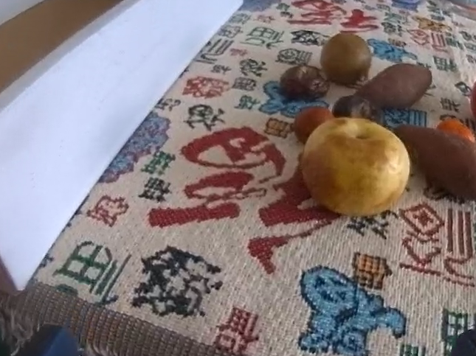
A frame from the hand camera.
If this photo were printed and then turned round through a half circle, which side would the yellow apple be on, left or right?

left

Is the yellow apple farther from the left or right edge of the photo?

left

